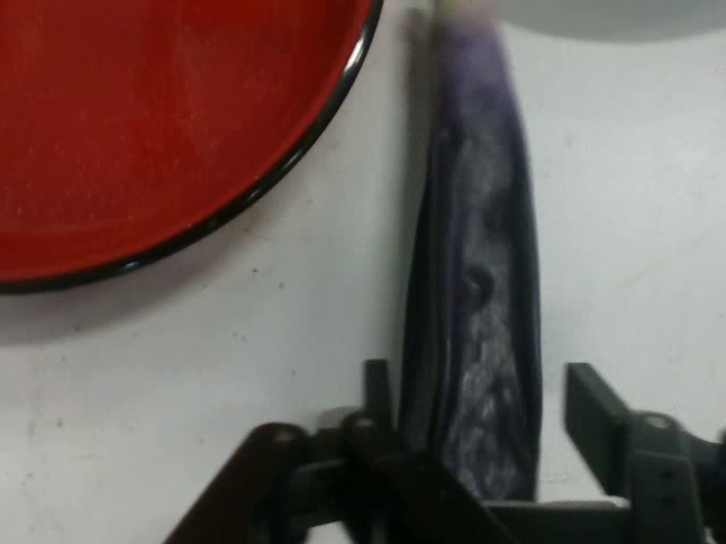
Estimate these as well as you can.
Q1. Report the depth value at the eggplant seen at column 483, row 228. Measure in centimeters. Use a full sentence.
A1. The depth of the eggplant seen at column 483, row 228 is 22.7 cm.

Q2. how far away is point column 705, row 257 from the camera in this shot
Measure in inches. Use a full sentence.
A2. Point column 705, row 257 sits 9.5 in from the camera.

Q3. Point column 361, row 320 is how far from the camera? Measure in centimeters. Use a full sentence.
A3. In camera coordinates, point column 361, row 320 has a depth of 24.0 cm.

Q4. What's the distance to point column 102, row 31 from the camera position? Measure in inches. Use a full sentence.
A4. The estimated depth of point column 102, row 31 from the camera is 10.3 in.

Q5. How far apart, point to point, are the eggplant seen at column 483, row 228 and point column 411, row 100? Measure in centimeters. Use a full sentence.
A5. The 3D distance between the eggplant seen at column 483, row 228 and point column 411, row 100 comes to 6.1 cm.

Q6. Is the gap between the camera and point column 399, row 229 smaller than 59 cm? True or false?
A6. true

